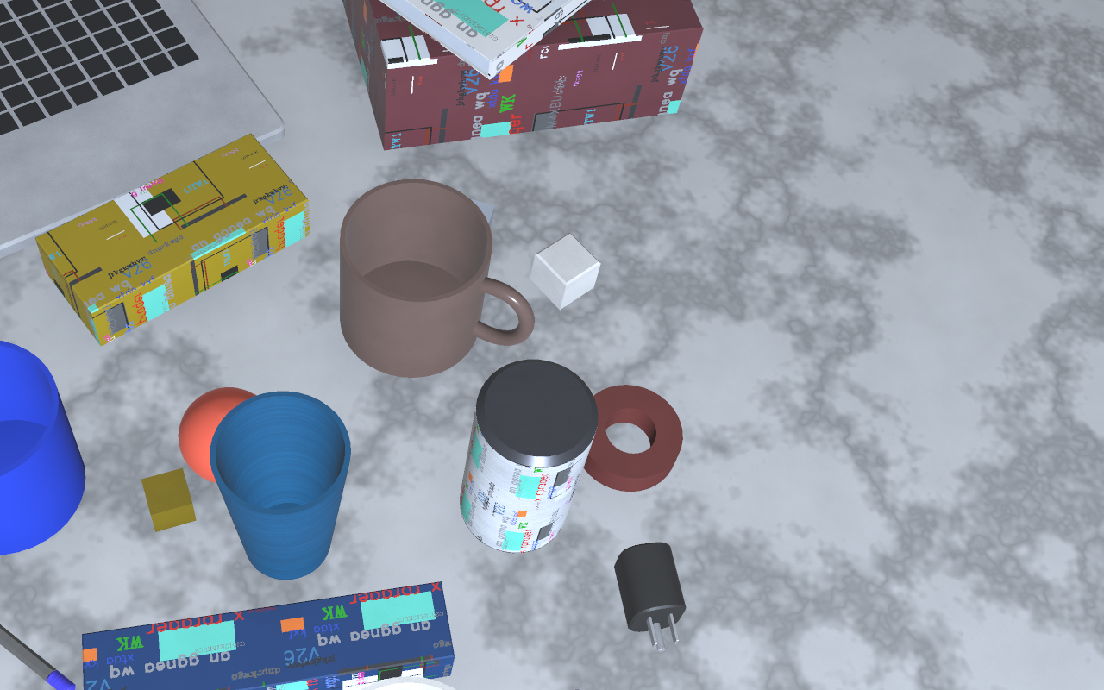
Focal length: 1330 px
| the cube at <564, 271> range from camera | 0.871 m |
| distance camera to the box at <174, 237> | 0.834 m |
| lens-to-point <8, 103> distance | 0.906 m |
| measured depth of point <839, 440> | 0.868 m |
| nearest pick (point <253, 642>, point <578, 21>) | point <253, 642> |
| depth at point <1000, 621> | 0.815 m |
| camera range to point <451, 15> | 0.875 m |
